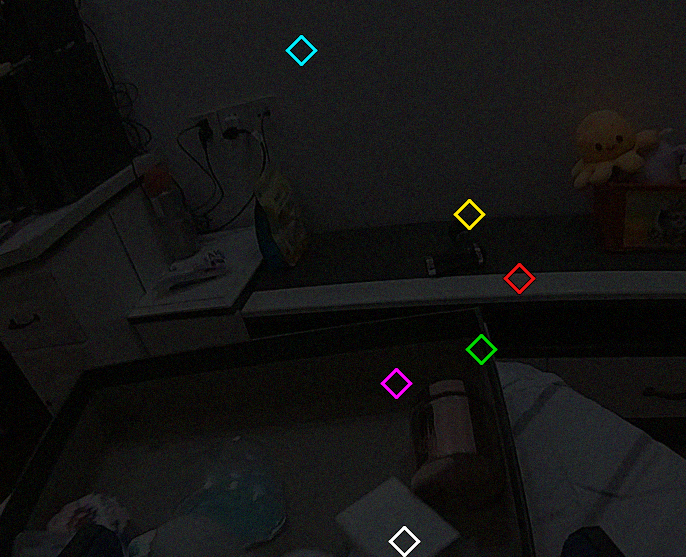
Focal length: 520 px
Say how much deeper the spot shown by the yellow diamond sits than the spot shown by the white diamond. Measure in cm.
107.8
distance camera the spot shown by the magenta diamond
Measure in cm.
32.1
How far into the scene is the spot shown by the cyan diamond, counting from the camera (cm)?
117.5
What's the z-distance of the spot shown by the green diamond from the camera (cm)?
29.6
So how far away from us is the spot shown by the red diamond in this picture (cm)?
100.2
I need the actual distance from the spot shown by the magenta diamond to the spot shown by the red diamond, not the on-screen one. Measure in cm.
75.3
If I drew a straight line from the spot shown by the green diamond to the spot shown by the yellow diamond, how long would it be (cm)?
104.0
